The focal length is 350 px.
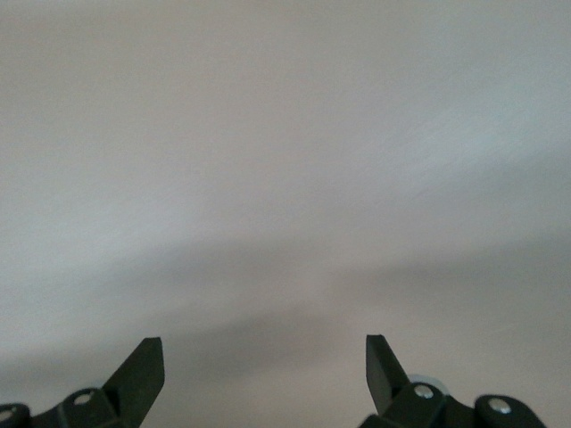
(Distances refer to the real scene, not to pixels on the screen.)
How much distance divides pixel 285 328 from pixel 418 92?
21.2 cm

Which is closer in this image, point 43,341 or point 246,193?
point 246,193

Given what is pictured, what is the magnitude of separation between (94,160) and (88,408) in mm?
248

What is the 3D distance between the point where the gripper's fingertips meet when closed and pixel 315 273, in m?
0.115

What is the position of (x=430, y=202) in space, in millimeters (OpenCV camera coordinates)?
(109, -10, 262)

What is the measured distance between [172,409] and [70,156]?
23.6 centimetres

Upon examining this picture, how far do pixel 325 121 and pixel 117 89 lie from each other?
0.179 meters

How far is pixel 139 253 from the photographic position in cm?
29.3

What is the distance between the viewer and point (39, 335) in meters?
0.309

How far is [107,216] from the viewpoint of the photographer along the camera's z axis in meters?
0.296

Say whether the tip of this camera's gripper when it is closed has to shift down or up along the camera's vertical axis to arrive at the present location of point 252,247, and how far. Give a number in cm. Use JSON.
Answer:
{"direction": "up", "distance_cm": 3.4}

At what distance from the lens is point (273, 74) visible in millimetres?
275

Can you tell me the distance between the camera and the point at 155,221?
11.42 inches

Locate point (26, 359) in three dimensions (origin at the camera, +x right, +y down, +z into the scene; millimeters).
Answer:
(-238, 131, 311)

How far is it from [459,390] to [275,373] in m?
0.142

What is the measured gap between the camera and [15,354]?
1.025 feet

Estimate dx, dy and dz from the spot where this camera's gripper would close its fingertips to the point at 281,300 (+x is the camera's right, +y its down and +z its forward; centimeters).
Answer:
(0.6, 0.8, 11.3)

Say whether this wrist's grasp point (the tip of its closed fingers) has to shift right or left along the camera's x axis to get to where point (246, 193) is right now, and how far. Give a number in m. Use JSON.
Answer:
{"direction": "left", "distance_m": 0.022}

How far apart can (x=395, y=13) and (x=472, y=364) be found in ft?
0.896

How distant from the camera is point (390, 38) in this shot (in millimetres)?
263

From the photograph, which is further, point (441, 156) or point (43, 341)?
point (43, 341)

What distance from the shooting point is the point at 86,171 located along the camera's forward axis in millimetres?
297

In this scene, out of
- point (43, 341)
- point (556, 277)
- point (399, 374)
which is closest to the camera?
point (399, 374)

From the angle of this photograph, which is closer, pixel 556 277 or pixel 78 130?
pixel 556 277

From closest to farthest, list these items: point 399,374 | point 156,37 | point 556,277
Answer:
point 399,374
point 556,277
point 156,37

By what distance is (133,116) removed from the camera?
29.1cm

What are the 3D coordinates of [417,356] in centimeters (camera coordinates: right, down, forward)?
(9.9, 10.8, 26.3)
